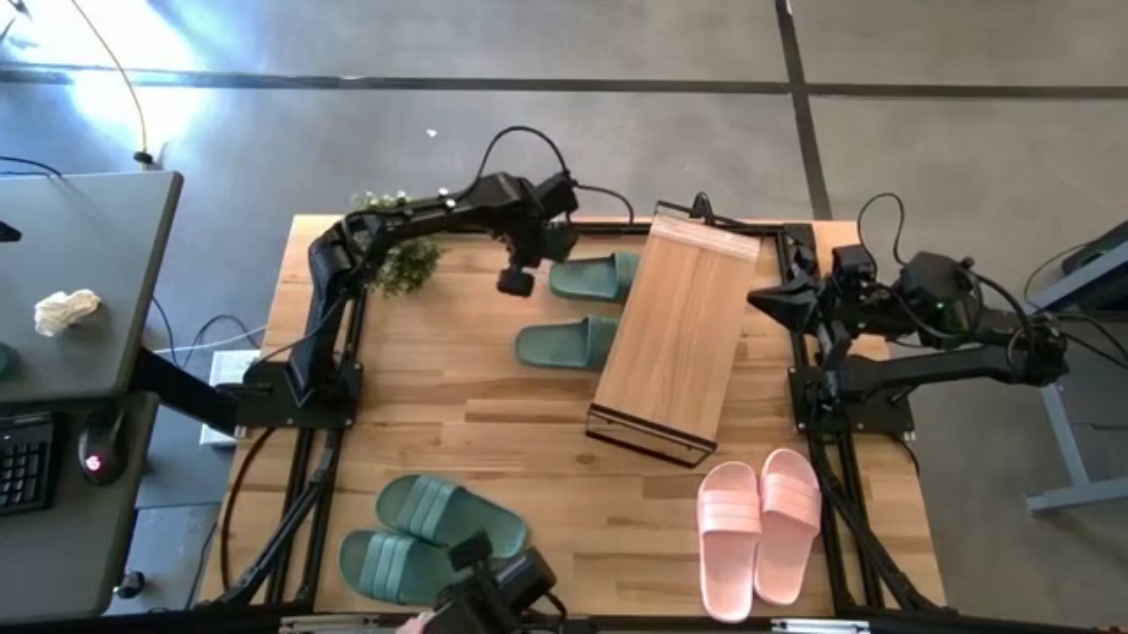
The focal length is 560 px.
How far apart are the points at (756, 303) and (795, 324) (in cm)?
5.4
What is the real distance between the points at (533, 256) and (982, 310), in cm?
64.6
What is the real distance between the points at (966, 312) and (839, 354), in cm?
20.1
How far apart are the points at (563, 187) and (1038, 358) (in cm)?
71.2
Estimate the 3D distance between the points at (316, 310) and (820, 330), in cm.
68.4
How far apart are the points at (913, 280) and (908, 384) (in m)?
0.34
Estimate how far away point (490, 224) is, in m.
0.84
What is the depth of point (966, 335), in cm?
68.1
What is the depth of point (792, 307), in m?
0.69
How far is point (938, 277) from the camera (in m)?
0.61
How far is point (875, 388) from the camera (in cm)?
89.0
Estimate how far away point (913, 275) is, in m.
0.62
